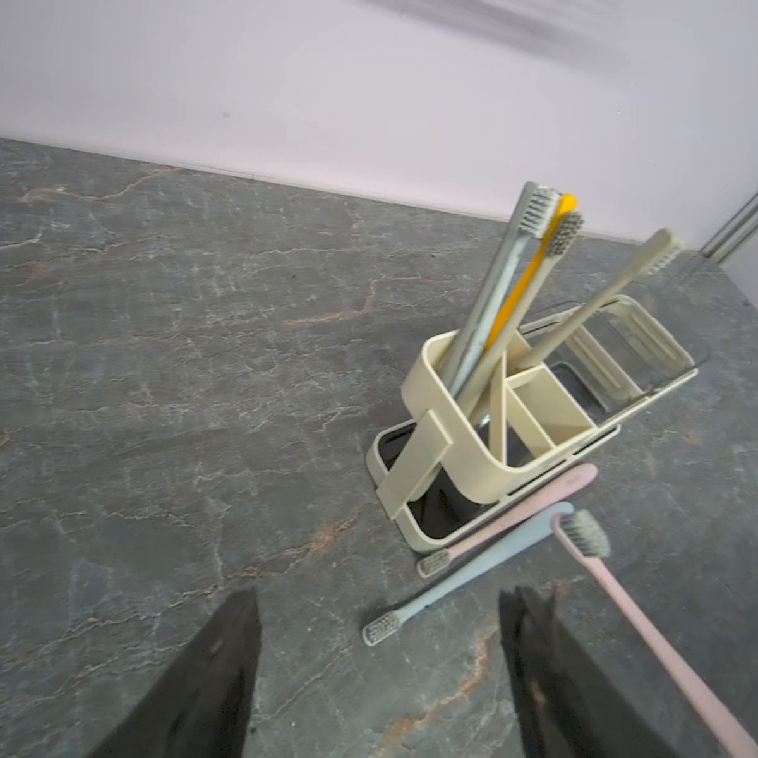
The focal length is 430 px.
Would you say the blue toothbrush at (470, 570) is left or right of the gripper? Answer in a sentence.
With the gripper as reference, the blue toothbrush at (470, 570) sits to the right.

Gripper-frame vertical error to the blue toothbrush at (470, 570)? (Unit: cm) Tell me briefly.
Go 14.3 cm down.

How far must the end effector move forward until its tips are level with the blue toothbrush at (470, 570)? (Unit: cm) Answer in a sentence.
Measured along the approach axis, the fingertips are short of the blue toothbrush at (470, 570) by 13.0 cm.

